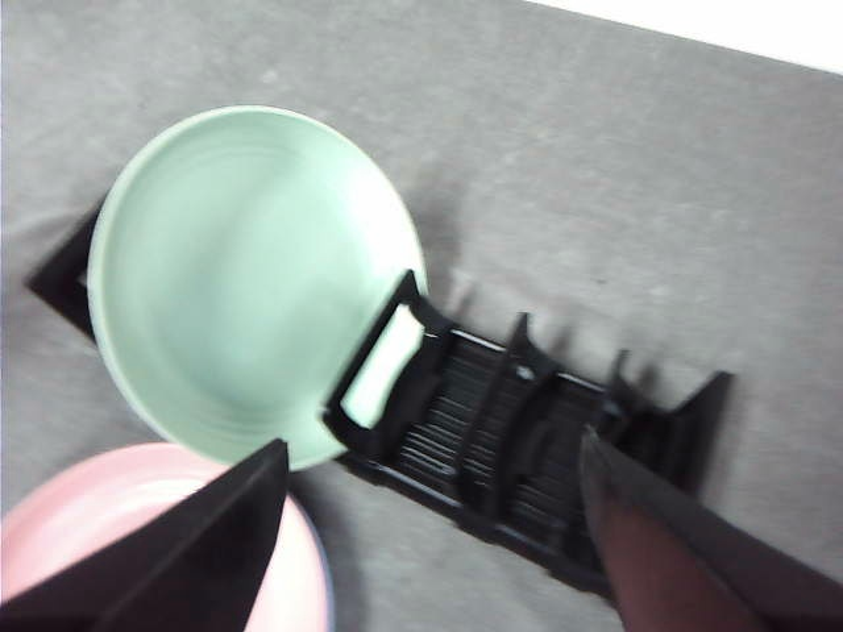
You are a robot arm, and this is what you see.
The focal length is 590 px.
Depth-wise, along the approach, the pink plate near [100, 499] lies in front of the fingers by 0.20 metres.
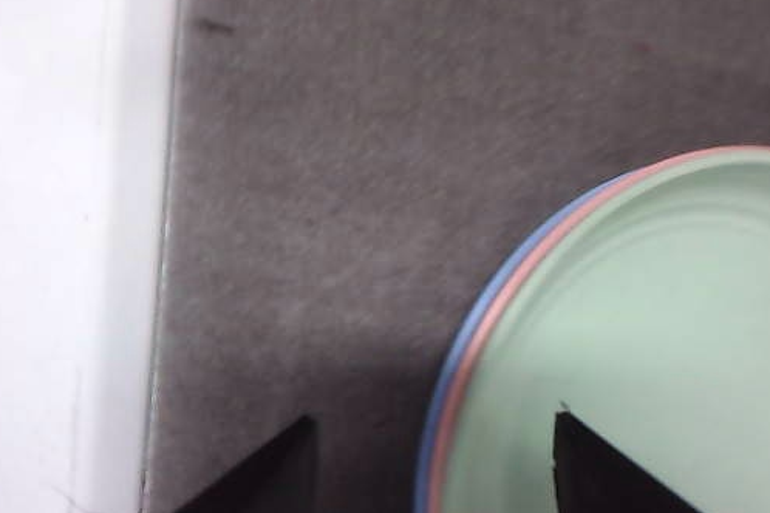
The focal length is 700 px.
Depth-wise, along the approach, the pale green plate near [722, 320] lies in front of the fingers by 0.11 metres.
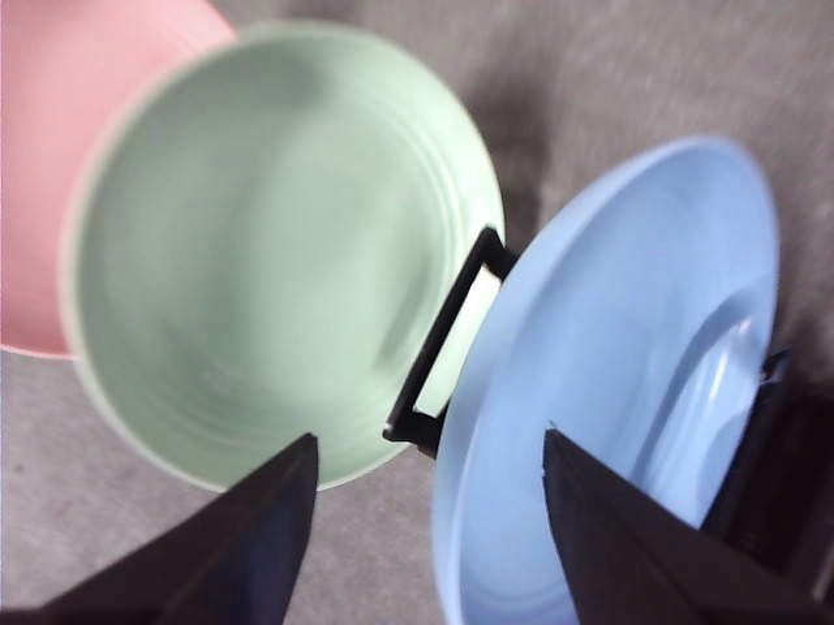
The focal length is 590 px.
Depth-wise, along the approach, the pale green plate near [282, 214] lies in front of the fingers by 0.16 metres.
